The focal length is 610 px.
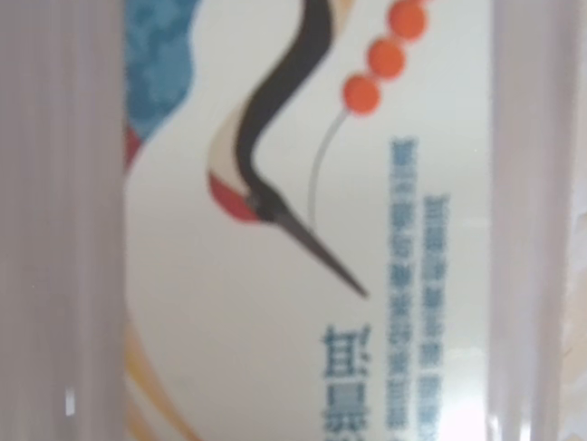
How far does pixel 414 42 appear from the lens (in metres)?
0.06

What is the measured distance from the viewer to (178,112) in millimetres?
54

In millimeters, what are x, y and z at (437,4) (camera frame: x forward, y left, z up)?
(56, -13, 18)

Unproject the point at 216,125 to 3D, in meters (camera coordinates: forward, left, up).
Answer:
(0.054, 0.007, 0.008)

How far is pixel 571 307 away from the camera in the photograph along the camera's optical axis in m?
0.15

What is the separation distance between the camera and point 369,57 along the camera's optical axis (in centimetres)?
5.6

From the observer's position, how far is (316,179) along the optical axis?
56 millimetres

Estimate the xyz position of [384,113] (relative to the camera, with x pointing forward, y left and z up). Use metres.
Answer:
(0.057, -0.008, 0.009)

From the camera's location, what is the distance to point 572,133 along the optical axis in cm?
14.4

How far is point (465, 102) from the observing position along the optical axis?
0.191ft

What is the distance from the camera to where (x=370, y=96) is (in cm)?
5.6

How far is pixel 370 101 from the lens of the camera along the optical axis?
0.06 m
